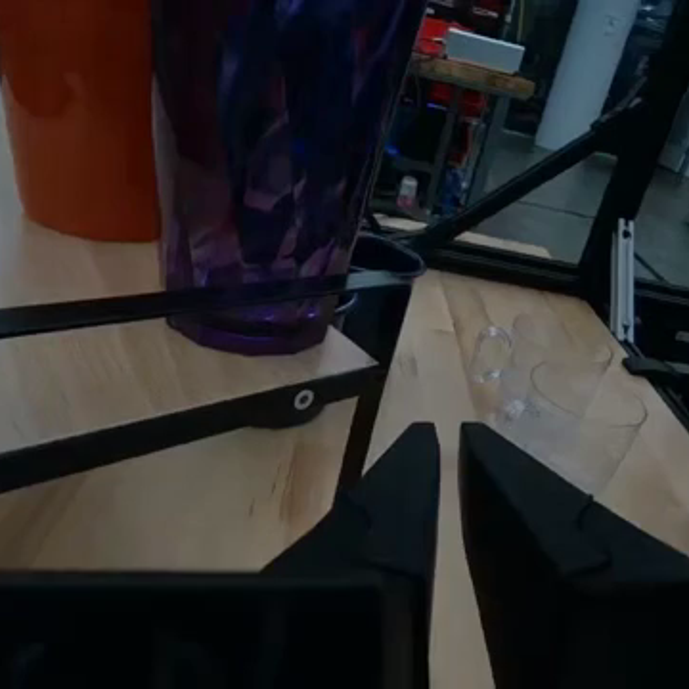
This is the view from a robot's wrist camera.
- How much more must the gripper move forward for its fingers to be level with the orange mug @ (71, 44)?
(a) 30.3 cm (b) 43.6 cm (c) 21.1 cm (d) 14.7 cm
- d
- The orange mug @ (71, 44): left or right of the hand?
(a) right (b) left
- b
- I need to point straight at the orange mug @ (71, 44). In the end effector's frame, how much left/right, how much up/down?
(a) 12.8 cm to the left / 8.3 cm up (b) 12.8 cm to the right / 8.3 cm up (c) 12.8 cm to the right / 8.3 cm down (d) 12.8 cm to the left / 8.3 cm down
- a
